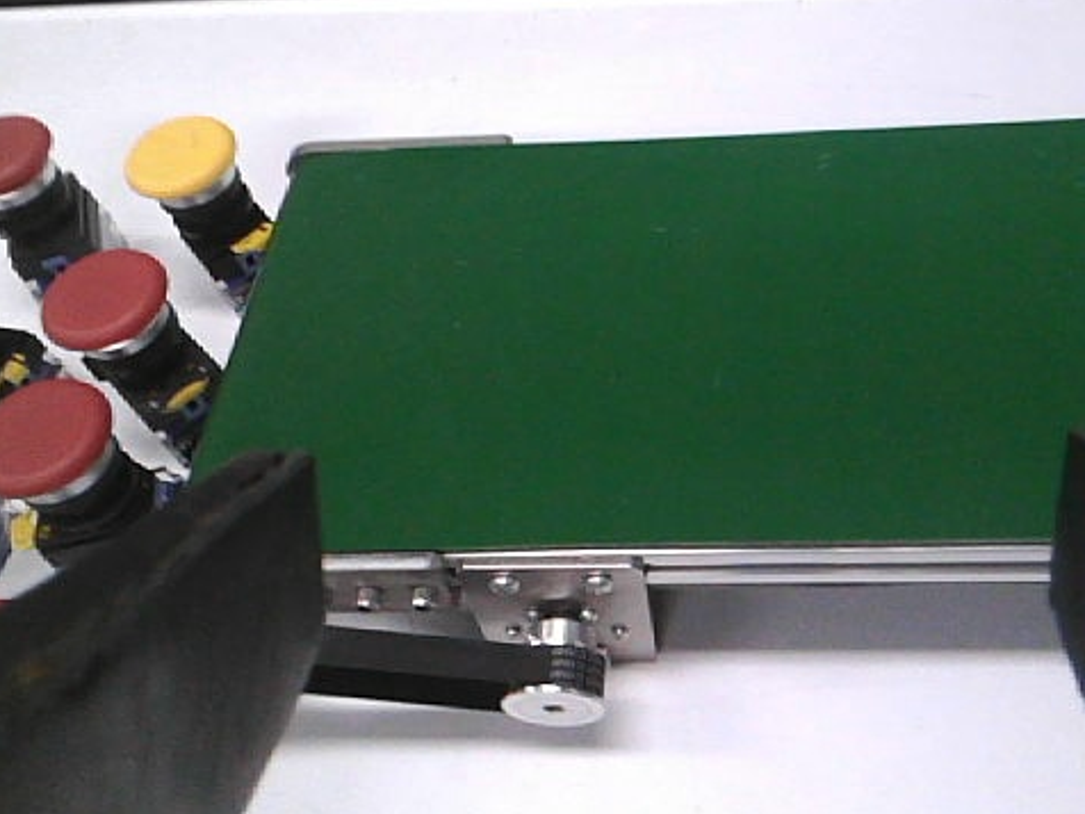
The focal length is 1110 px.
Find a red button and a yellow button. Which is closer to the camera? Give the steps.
Red button: at (44, 436), depth ≈ 31.5 cm
Yellow button: at (181, 158), depth ≈ 38.8 cm
Compare the depths: 31.5 < 38.8
Closer to the camera: red button
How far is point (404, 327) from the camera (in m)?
0.34
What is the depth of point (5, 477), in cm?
30.8
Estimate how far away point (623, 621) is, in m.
0.31
